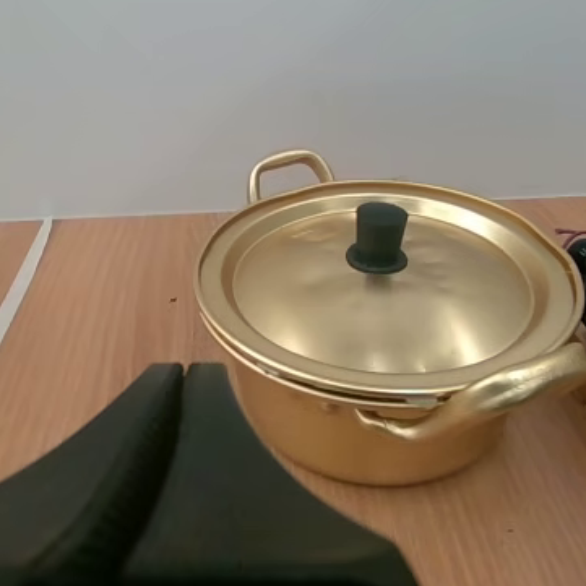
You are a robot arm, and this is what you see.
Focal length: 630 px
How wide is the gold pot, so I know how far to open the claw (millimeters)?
about 159 millimetres

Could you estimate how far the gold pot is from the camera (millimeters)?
about 244 millimetres

